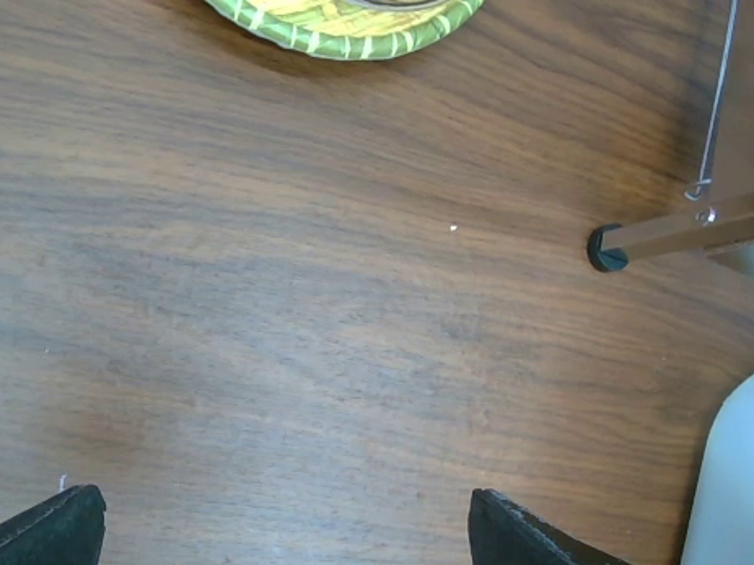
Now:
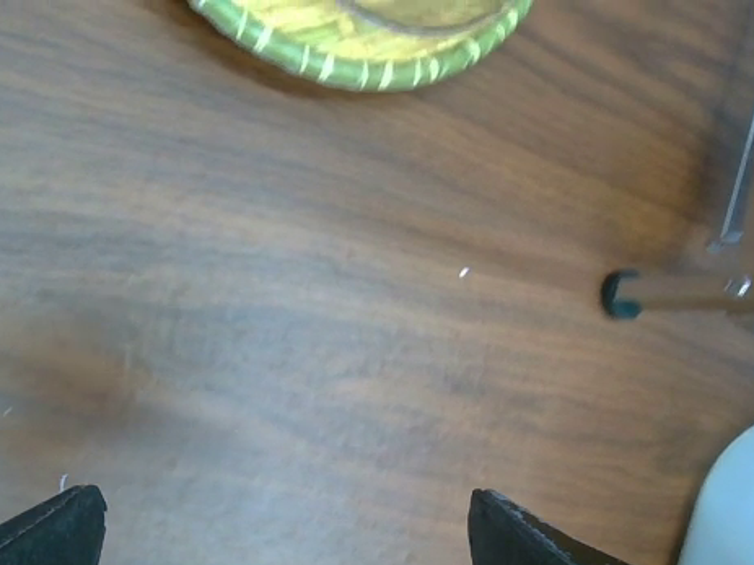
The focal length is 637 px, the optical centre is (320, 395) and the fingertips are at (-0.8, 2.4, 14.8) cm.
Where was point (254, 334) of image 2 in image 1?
[262, 283]
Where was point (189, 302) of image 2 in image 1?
[203, 254]
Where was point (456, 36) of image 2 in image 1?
[428, 13]
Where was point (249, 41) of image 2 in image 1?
[244, 22]
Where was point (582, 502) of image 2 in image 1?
[587, 448]
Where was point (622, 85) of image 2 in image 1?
[594, 57]
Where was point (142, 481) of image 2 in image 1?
[166, 416]
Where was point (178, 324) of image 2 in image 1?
[194, 274]
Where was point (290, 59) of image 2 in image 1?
[281, 36]
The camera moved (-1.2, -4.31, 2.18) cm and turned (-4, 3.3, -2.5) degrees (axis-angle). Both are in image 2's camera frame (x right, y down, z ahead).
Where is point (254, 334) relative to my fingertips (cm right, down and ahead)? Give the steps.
Same point in image 1: (262, 283)
Lens distortion: small
Corrected for the turn = (262, 283) rotated by (4, -3.3, 2.5) degrees = (230, 232)
Parallax in y = 232 - 334 = -102 px
Pixels from centre = 232 - 395 = -163 px
Depth = (focal length * move down - pixels from centre * move ahead) / parallax = (637 * (-4.31) - (-163) * 2.18) / (-102) = (-2745.47 - (-355.34)) / (-102) = -2390.13 / (-102) = 23.4 cm
Right of the camera = (x - centre x) * depth / focal length = (254 - 320) * 23.4 / 637 = -2.4 cm
Down from the camera = (y - centre y) * depth / focal length = (334 - 395) * 23.4 / 637 = -2.2 cm
From the fingertips = (right, down, depth) - fingertips = (-2.4, -2.2, 23.4) - (-0.8, 2.4, 14.8) = (-1.6, -4.6, 8.6) cm
Between the fingers? no
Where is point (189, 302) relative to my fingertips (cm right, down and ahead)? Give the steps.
Same point in image 1: (203, 254)
Lens distortion: small
Corrected for the turn = (203, 254) rotated by (4, -3.3, 2.5) degrees = (170, 199)
Parallax in y = 199 - 302 = -103 px
Pixels from centre = 199 - 395 = -196 px
Depth = (focal length * move down - pixels from centre * move ahead) / parallax = (637 * (-4.31) - (-196) * 2.18) / (-103) = (-2745.47 - (-427.28)) / (-103) = -2318.19 / (-103) = 22.5 cm
Right of the camera = (x - centre x) * depth / focal length = (189 - 320) * 22.5 / 637 = -4.6 cm
Down from the camera = (y - centre y) * depth / focal length = (302 - 395) * 22.5 / 637 = -3.3 cm
From the fingertips = (right, down, depth) - fingertips = (-4.6, -3.3, 22.5) - (-0.8, 2.4, 14.8) = (-3.8, -5.7, 7.7) cm
Between the fingers? no
